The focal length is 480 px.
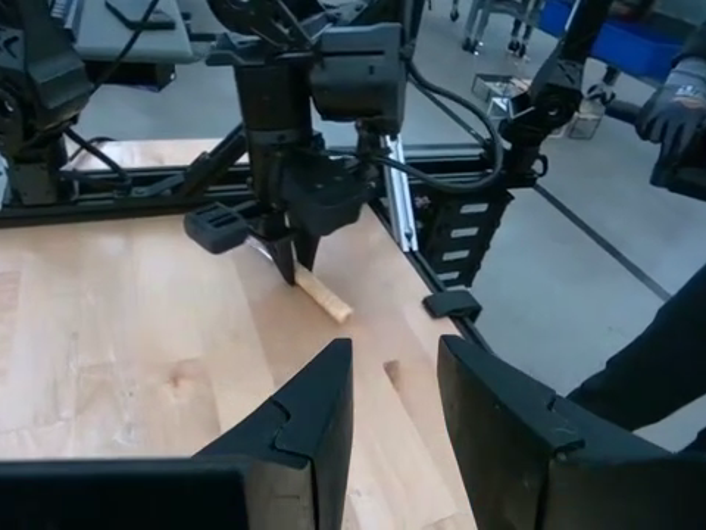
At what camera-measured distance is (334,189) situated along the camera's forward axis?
1.211 feet

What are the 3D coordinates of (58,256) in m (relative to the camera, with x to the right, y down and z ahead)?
(-0.277, -0.008, 0.441)

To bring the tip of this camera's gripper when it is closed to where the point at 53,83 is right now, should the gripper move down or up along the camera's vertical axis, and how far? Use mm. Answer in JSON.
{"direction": "up", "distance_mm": 178}

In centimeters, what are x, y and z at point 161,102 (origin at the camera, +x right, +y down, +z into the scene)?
(-104.0, -88.0, 256.4)

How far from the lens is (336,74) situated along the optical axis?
0.338 m

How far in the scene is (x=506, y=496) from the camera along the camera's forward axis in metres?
0.072

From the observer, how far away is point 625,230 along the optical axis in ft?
7.492

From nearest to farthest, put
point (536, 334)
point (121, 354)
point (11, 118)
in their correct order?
point (121, 354)
point (11, 118)
point (536, 334)

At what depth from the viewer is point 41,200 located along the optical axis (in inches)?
18.15

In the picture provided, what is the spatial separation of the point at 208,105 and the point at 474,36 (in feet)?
9.373

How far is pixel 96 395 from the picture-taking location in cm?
34.1

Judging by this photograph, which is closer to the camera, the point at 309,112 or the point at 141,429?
the point at 141,429

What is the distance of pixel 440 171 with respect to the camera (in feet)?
2.246

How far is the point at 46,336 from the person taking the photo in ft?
1.218

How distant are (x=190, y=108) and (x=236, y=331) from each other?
246.3cm

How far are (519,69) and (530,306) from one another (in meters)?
2.806

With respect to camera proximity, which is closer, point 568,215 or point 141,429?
point 141,429

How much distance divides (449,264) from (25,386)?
557 millimetres

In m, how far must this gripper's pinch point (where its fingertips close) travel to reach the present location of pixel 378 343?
0.320

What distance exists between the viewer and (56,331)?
37.7 cm

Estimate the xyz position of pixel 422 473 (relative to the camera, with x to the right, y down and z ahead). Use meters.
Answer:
(0.050, 0.148, 0.337)

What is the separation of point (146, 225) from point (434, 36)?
15.089 ft

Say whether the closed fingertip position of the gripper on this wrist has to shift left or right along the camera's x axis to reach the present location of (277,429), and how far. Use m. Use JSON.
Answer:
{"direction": "left", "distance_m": 0.019}

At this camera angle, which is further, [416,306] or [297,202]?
[416,306]

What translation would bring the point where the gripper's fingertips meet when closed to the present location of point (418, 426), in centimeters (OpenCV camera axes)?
(4.2, 10.4, 25.7)

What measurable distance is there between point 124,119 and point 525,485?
8.727 ft

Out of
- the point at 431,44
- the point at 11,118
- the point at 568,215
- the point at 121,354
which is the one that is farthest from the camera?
the point at 431,44
